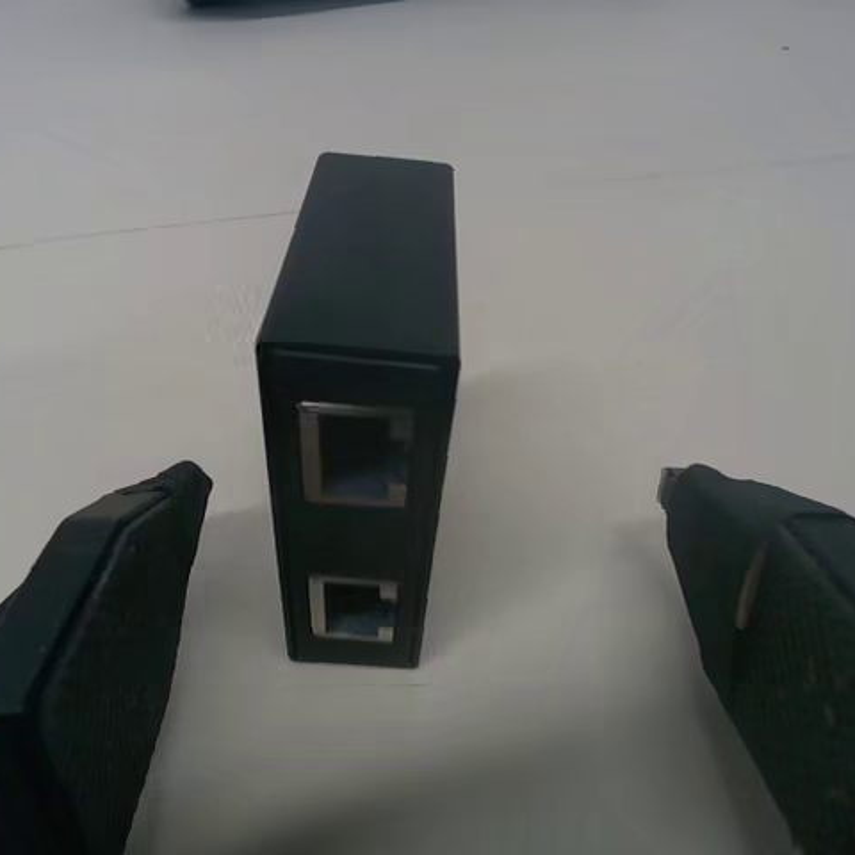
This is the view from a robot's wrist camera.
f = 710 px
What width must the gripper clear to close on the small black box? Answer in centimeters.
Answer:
2.0 centimeters.
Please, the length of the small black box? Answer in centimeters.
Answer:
7.3 centimeters.
